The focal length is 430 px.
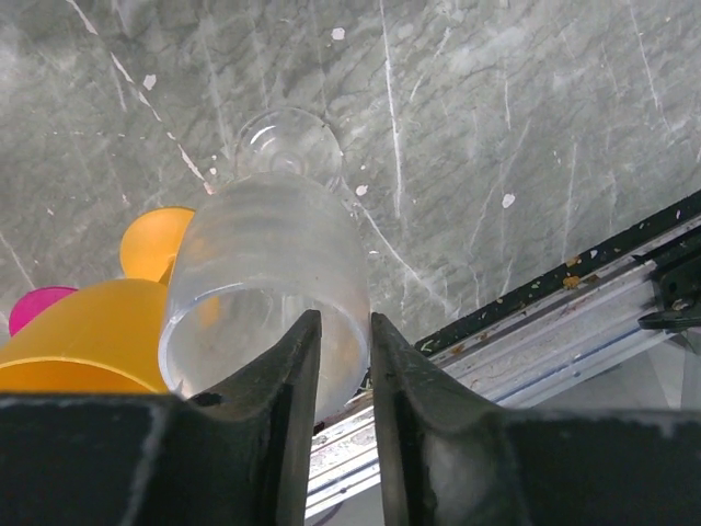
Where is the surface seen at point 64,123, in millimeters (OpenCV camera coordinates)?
(-167, -83, 248)

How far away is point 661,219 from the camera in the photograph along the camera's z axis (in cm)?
34.9

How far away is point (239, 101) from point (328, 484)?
342mm

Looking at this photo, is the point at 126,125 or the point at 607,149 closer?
the point at 126,125

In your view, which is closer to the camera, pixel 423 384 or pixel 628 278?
pixel 423 384

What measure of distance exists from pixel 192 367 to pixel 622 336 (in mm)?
369

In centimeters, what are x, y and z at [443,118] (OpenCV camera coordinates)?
(6.0, -9.5, 27.5)

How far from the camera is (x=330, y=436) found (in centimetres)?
37.6

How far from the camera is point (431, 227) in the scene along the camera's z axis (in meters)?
0.31

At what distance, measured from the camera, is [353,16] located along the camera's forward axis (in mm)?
244

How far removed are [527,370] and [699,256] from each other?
0.533ft

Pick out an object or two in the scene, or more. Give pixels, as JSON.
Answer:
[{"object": "clear glass", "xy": [268, 275]}]

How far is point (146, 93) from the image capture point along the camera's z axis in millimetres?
247

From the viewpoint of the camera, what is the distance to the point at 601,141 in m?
0.30

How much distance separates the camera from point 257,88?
0.25 m

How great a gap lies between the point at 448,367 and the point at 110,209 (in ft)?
0.93

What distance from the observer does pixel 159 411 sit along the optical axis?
0.126 ft

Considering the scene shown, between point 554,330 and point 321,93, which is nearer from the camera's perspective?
point 321,93
